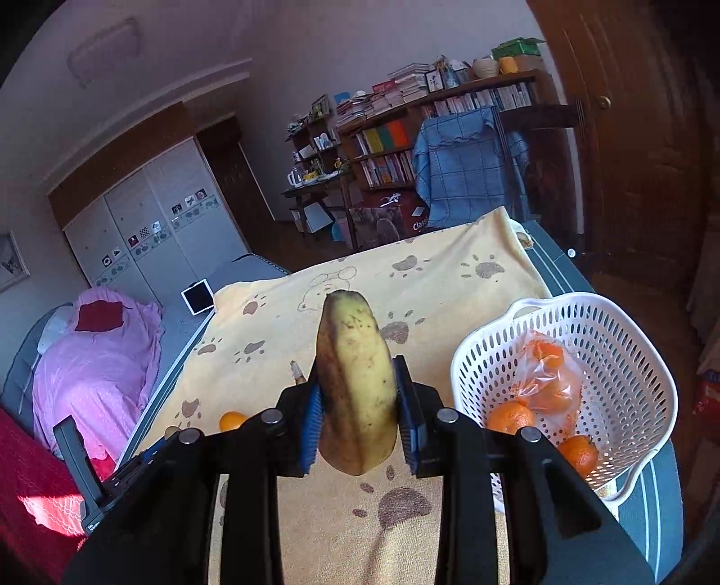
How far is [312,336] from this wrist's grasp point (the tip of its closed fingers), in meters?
0.282

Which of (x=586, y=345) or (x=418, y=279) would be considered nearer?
(x=586, y=345)

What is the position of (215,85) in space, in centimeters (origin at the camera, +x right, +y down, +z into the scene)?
(-199.2, -296.1, 267.8)

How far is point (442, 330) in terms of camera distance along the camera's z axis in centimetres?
31.8

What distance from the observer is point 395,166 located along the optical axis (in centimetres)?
180.2

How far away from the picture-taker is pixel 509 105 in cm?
91.3

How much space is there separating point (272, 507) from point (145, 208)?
4.025m

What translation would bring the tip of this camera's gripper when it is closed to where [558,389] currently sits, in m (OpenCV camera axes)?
(0.147, 0.033, 0.025)

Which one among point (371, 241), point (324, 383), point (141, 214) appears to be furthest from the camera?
point (141, 214)

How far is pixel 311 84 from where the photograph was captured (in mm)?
2114

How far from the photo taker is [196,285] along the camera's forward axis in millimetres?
1393

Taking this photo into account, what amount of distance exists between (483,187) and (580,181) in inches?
21.60

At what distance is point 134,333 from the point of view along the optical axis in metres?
1.397

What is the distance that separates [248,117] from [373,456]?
200.54 inches

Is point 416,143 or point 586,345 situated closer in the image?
point 586,345

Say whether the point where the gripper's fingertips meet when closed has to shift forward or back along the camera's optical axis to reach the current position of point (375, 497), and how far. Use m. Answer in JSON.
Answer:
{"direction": "forward", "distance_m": 0.064}

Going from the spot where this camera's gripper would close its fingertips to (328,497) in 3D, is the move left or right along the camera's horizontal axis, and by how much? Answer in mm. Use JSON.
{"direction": "left", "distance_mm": 28}

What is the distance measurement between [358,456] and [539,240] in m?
0.467

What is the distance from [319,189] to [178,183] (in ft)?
7.238

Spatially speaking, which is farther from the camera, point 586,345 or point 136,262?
point 136,262

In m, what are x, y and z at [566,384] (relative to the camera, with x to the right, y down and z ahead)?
(0.155, 0.066, 0.154)

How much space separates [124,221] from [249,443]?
13.375 ft

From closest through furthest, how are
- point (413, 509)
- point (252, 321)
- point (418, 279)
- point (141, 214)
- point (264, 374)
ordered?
1. point (413, 509)
2. point (264, 374)
3. point (418, 279)
4. point (252, 321)
5. point (141, 214)

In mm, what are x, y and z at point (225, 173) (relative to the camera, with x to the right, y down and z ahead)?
(-2607, -2407, 4662)

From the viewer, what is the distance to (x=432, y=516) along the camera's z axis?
16.1 centimetres

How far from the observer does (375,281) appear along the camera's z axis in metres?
0.462

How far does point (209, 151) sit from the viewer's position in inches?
163.07
